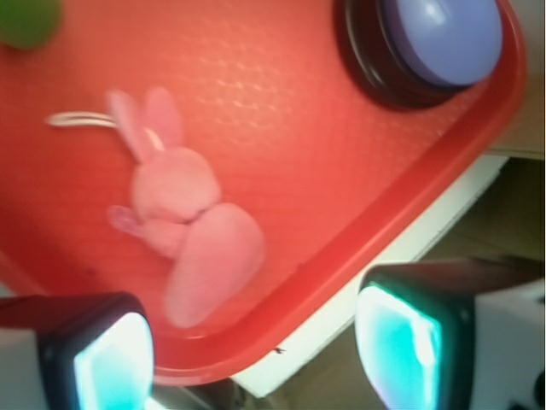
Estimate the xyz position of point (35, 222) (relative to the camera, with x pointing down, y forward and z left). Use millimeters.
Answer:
(6, 118, 99)

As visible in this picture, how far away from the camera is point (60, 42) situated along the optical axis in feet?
0.349

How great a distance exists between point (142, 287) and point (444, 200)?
193 mm

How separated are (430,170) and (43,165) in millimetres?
196

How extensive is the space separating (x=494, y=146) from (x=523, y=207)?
0.051 meters

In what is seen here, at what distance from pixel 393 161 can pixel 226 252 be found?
0.117 metres

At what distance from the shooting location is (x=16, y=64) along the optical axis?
0.103 metres

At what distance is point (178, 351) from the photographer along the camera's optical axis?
14.5 cm

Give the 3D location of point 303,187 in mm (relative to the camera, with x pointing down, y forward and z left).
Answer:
(-11, 150, -23)

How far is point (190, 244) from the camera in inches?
3.88

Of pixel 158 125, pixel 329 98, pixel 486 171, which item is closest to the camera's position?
pixel 158 125

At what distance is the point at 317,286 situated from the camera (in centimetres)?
15.0

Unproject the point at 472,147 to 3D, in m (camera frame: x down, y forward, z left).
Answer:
(-0.036, 0.155, -0.123)

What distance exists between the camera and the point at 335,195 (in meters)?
0.156

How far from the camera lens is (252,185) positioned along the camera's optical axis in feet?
0.466

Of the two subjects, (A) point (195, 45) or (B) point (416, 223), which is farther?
(B) point (416, 223)

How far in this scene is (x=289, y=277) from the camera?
16.0cm

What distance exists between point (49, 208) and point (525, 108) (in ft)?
0.877

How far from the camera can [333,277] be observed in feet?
0.490

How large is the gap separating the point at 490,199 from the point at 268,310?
0.173 meters

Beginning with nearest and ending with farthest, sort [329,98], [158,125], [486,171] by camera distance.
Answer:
[158,125] → [329,98] → [486,171]

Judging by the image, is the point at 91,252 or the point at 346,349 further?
the point at 346,349

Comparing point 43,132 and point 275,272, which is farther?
point 275,272
